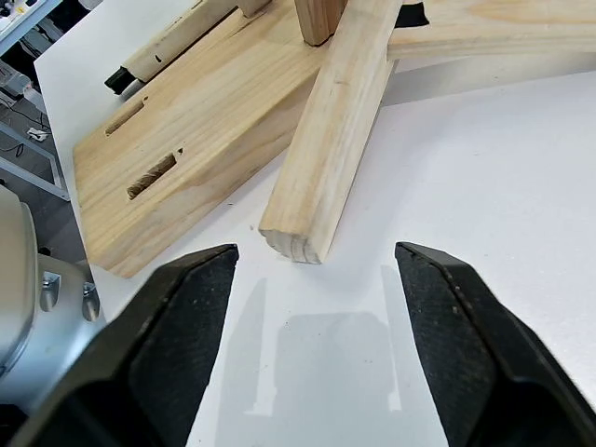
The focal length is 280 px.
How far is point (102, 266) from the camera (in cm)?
16.6
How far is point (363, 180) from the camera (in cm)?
15.5
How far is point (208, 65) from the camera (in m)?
0.220
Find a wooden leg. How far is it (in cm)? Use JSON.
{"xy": [303, 213], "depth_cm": 12.0}
